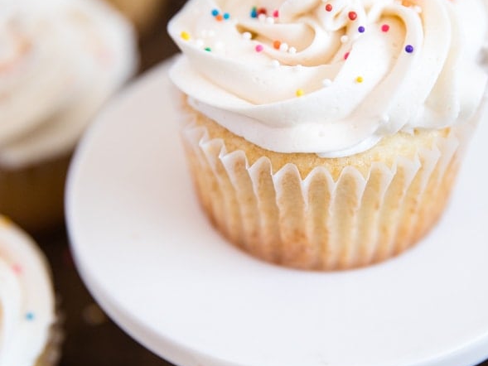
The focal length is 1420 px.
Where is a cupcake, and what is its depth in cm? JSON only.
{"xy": [326, 94], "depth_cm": 27.4}
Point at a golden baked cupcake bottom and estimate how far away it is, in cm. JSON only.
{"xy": [320, 195], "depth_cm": 28.8}
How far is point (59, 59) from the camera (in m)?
0.376
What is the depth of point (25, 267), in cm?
32.2
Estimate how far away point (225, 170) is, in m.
0.292
